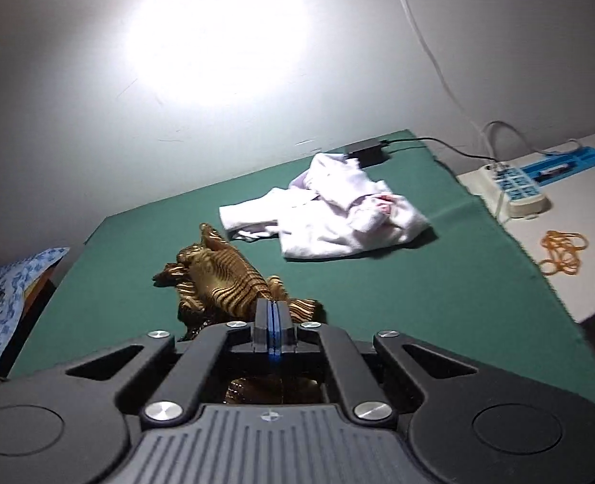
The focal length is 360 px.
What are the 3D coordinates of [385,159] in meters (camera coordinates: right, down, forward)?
(0.171, -0.158, 0.670)

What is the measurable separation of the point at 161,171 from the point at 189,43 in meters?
0.31

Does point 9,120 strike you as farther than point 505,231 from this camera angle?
Yes

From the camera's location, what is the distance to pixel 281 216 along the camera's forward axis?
0.57 metres

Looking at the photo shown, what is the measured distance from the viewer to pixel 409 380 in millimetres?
70

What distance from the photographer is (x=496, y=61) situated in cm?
67.6

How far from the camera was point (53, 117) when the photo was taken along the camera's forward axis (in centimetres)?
69.2

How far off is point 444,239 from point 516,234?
0.825 ft

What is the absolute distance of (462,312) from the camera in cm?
35.8

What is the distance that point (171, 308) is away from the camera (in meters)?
0.49

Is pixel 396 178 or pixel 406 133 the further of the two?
pixel 406 133

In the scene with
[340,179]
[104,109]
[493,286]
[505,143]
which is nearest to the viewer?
[493,286]

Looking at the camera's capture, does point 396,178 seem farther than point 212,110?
No

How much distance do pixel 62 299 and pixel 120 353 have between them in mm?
670

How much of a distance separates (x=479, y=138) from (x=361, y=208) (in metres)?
0.53

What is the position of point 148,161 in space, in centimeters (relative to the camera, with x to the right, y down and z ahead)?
(-35.3, -18.9, 78.3)

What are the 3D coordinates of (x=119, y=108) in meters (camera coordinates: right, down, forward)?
(-0.403, -0.302, 0.703)

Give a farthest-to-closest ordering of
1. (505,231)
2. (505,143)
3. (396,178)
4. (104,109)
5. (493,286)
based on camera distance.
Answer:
(505,143), (104,109), (396,178), (505,231), (493,286)

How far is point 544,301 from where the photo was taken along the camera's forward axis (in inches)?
12.92

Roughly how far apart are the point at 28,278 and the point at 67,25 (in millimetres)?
617

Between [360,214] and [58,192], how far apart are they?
81.5cm

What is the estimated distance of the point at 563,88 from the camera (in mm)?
704

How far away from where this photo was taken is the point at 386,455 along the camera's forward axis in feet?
0.16
